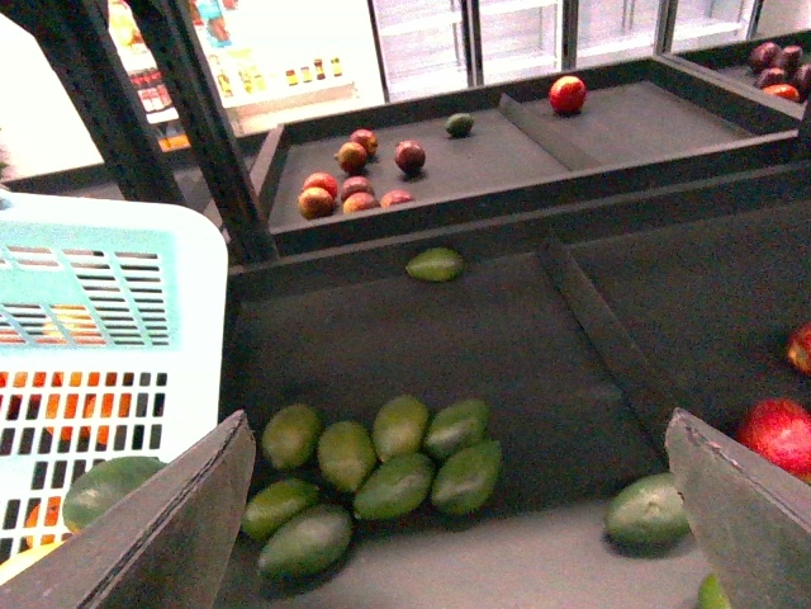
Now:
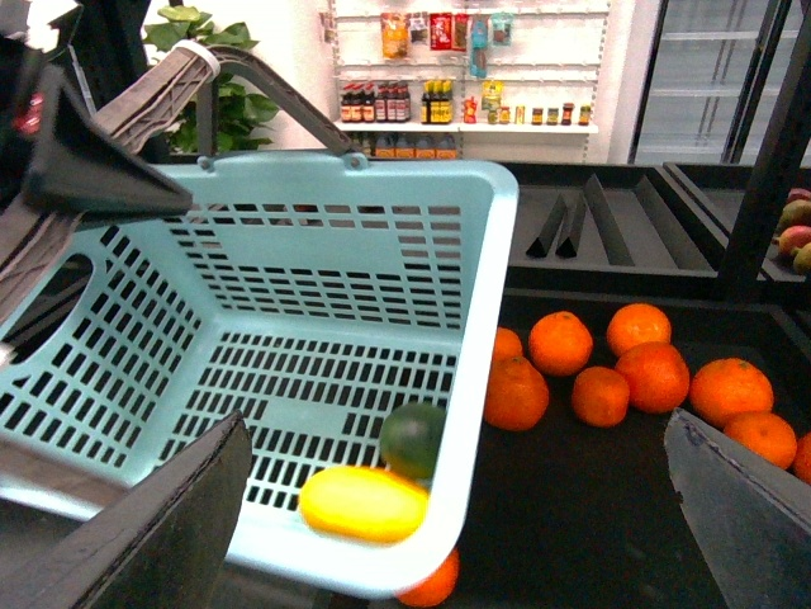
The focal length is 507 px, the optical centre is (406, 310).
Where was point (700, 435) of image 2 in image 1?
on the gripper
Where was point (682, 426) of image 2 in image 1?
on the gripper
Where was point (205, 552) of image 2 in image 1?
on the gripper
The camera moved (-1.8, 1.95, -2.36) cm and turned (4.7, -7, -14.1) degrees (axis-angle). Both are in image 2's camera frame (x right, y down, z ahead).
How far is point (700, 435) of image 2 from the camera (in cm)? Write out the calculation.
Match in image 1: it moves with the camera, so can't triangulate
Estimated depth ≈ 8.9 cm
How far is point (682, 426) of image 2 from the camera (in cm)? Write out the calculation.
Match in image 1: it moves with the camera, so can't triangulate
Estimated depth ≈ 9.4 cm
